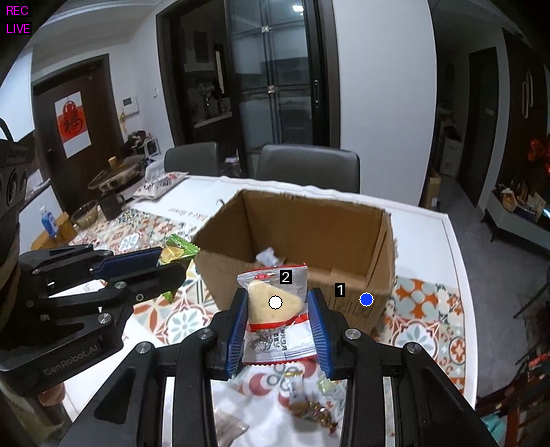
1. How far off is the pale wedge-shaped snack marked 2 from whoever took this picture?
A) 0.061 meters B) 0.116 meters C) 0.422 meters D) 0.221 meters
B) 0.116 meters
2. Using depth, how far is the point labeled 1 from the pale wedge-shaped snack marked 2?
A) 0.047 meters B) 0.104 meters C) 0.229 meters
B) 0.104 meters
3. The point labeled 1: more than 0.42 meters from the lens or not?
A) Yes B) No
B) No
